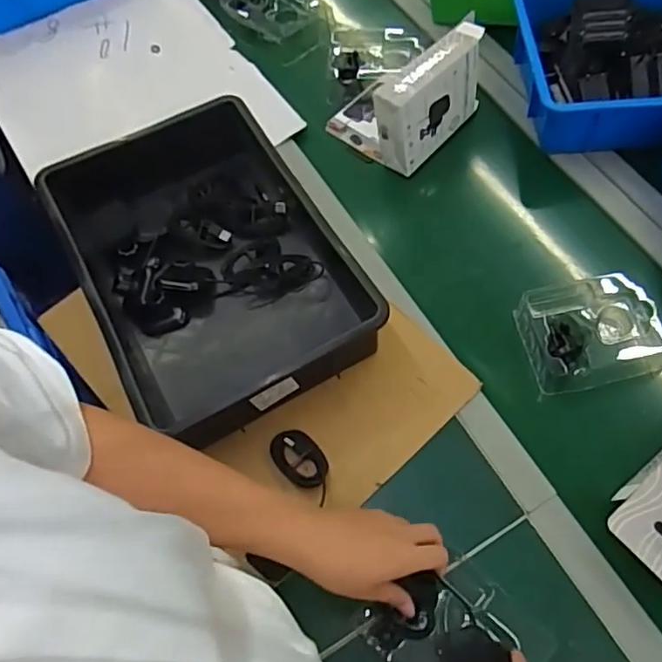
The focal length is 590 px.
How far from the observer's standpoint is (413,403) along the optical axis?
0.662 meters

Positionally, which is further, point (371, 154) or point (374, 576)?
point (371, 154)

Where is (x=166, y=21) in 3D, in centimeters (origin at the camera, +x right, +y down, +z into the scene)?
(-26.6, -51.6, 105.0)

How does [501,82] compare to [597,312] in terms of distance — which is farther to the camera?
[501,82]

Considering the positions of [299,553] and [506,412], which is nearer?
[299,553]

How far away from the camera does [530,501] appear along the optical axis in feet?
1.963

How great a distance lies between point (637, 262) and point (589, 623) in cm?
49.3

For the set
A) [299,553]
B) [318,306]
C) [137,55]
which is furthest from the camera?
[137,55]

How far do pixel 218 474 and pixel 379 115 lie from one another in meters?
0.524

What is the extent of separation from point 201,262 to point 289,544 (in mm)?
438

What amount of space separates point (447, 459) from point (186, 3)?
2.933ft

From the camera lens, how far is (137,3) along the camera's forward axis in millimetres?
1072

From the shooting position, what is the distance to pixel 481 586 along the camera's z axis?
0.551 m

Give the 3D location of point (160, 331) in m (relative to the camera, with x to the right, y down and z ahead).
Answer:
(-0.204, 0.002, 0.757)

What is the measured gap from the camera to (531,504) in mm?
596

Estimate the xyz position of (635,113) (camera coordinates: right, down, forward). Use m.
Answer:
(0.407, -0.288, 0.741)

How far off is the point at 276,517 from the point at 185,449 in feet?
0.291

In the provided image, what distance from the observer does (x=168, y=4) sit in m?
1.059

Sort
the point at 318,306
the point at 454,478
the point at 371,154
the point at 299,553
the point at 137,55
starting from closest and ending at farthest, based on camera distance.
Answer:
the point at 299,553 → the point at 454,478 → the point at 318,306 → the point at 371,154 → the point at 137,55

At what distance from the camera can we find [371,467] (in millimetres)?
630

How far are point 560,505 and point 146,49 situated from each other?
3.145 ft

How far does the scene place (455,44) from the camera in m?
0.795

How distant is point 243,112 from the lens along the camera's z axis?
0.819m
